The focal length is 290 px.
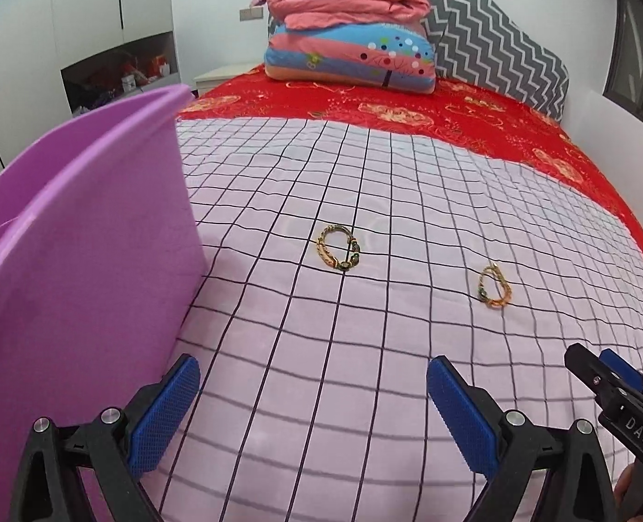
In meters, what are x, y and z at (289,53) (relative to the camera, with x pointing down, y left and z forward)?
(-0.734, 0.107, 0.801)

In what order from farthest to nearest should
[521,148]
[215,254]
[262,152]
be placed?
[521,148], [262,152], [215,254]

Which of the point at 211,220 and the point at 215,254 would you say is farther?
the point at 211,220

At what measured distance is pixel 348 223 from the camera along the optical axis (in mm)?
350

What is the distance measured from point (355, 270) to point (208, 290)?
15.5cm

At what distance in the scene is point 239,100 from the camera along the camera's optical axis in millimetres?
756

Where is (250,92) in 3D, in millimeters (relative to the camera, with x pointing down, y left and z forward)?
(-584, 238, 829)

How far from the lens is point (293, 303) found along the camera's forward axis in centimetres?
26.8

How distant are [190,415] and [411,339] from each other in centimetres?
20.5

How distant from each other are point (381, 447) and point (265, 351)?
5.01 inches

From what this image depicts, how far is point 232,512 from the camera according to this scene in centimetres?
13.8

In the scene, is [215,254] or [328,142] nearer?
[215,254]

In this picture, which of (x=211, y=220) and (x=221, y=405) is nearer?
(x=221, y=405)

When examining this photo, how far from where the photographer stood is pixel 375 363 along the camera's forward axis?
0.760 ft

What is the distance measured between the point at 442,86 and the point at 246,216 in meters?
1.315

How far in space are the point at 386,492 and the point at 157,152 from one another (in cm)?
29.1

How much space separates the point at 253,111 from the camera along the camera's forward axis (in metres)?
0.662

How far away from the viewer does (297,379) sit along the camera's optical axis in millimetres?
218

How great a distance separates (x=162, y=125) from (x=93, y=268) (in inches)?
4.03

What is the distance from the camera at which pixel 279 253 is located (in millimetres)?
308

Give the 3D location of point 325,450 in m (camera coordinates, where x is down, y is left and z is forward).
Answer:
(0.142, -0.004, 0.179)

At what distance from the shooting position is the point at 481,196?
42.6 centimetres

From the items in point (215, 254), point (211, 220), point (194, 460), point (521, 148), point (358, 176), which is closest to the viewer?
point (194, 460)
